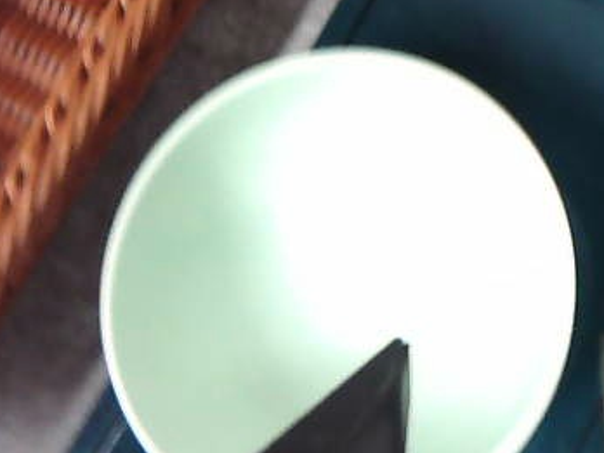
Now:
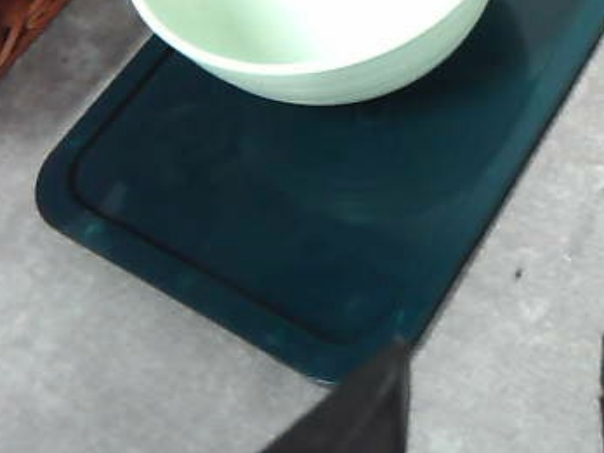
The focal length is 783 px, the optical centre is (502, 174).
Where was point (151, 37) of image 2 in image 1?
hidden
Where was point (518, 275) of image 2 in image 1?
out of view
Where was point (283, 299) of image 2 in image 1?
out of view
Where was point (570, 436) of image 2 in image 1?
out of view
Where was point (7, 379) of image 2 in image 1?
out of view
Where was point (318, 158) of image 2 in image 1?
out of view
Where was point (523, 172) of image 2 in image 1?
out of view
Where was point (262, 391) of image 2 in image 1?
out of view
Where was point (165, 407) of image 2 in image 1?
out of view
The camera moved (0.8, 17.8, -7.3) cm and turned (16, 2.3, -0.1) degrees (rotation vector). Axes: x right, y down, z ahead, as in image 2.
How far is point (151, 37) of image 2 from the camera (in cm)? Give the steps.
In image 1: hidden, so can't triangulate
Depth: about 32.6 cm
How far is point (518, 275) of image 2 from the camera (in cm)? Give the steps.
In image 1: out of view, so can't triangulate
Depth: about 26.9 cm
